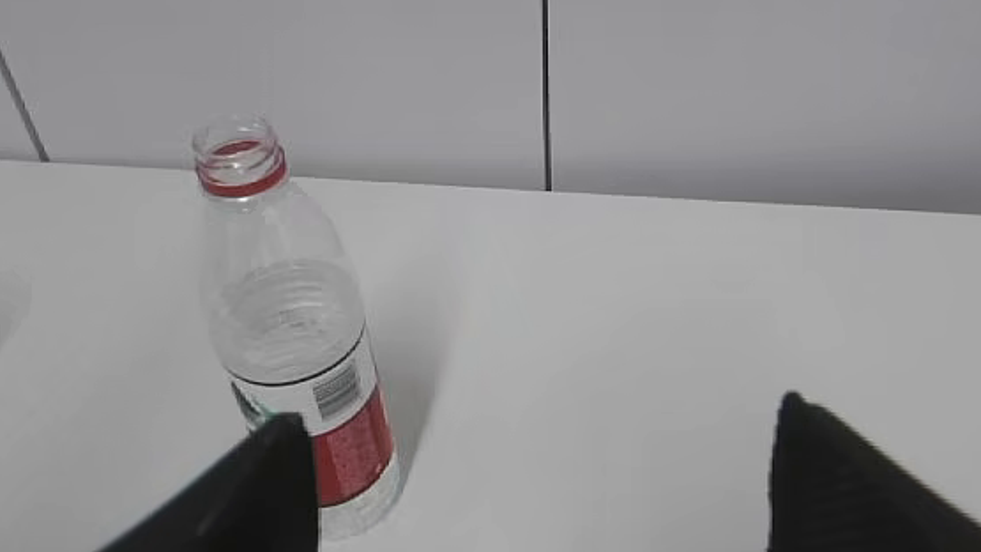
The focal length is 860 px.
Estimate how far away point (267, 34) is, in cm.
62.3
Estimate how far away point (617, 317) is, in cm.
56.0
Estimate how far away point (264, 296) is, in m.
0.339
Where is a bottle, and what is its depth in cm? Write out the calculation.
Position in the image: (303, 337)
Endpoints: (216, 350), (363, 304)
Apparent span = √((363 − 216)² + (350 − 304)²) = 154 px
Actual span ≈ 6.1 cm
Depth = focal length × actual span ÷ apparent span = 860 × 6.1 ÷ 154 = 34.1 cm
